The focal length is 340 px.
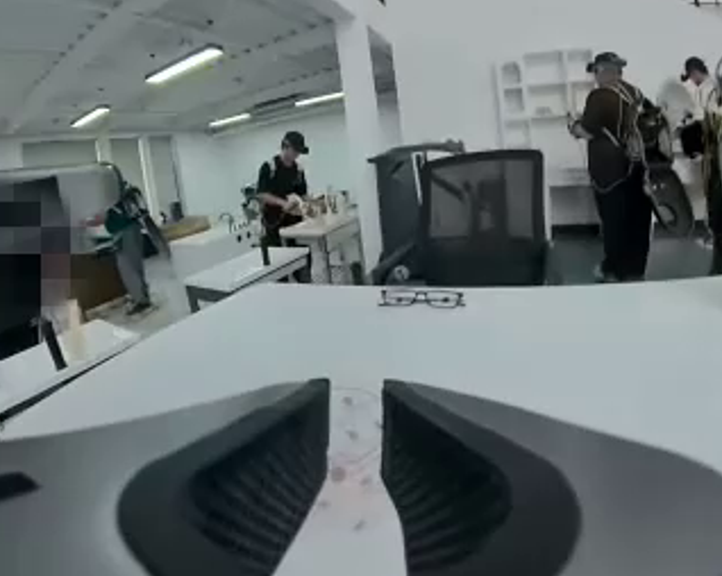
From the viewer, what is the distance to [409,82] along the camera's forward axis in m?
3.468

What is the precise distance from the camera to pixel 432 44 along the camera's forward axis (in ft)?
10.371

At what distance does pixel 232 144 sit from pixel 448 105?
199.56 inches

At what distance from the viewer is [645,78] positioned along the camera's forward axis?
2.487 metres

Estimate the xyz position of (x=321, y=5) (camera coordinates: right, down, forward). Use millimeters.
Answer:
(-340, -2379, 2279)

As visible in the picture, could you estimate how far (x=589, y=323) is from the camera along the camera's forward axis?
1.456 ft

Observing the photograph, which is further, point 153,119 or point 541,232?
point 153,119

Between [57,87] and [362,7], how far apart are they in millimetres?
3684

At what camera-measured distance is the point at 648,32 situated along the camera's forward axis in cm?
227.7

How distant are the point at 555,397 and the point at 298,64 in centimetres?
553.1

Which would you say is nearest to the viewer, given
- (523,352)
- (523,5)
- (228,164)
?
(523,352)

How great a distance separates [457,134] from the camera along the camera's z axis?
3.453m

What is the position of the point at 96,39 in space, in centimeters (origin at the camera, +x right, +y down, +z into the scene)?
(-249.0, -216.6, 213.6)

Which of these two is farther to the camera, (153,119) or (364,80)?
(153,119)

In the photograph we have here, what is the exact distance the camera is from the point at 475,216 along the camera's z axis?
1248mm

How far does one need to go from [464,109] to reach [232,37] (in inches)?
109.98

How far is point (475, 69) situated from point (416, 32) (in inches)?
33.00

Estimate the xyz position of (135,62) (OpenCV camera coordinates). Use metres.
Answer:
(-2.762, -2.590, 3.070)

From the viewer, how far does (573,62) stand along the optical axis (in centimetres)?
263.4

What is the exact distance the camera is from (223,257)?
188.71 inches

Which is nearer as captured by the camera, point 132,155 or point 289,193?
point 289,193

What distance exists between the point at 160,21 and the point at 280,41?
1658 millimetres

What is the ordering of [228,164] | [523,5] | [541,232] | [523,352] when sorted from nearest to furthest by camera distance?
[523,352] → [541,232] → [523,5] → [228,164]
